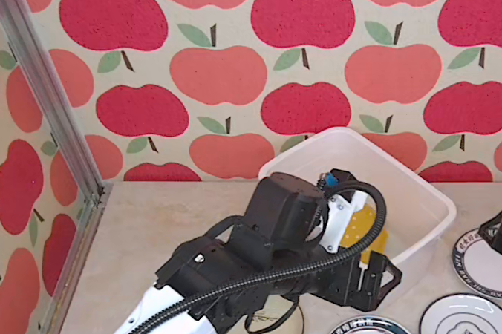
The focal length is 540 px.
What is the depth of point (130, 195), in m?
1.229
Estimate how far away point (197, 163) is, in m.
1.223
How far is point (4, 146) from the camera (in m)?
0.952
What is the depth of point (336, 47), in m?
1.024
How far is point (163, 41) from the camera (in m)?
1.003
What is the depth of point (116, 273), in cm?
108.8
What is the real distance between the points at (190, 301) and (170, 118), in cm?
77.1
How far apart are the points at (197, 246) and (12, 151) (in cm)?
65.6
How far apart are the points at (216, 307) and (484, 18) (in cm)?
79.2
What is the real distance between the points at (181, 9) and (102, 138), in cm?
35.9
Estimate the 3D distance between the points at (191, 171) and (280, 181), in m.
0.765
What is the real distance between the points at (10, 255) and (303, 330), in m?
0.531
